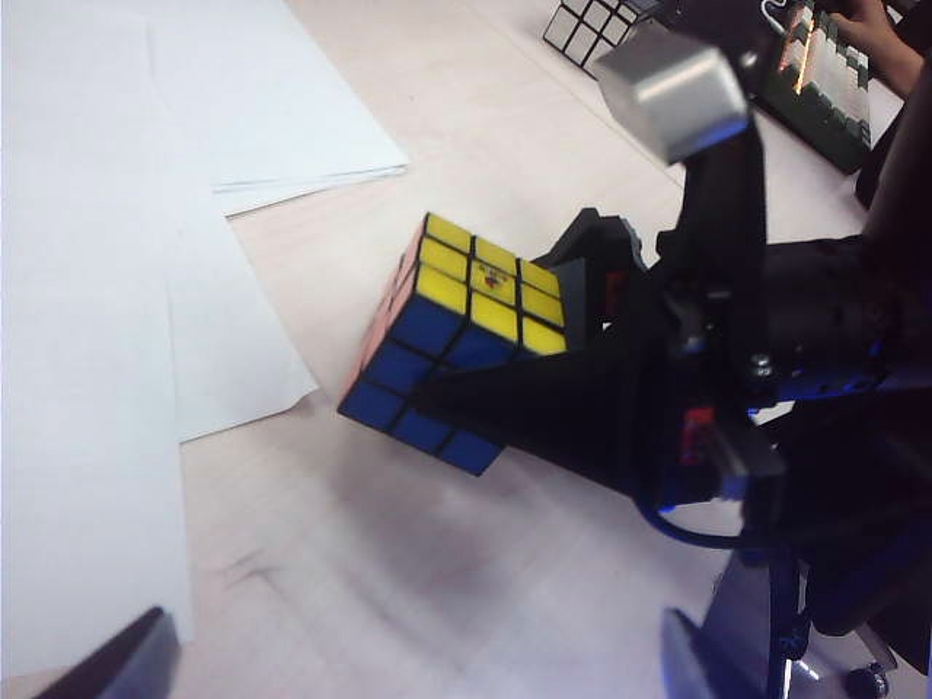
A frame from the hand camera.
> Along the gripper's pointing direction, how far is the fingertip plane from the cube at (436, 328), in centimetres? Return JSON.
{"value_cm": 11.7}
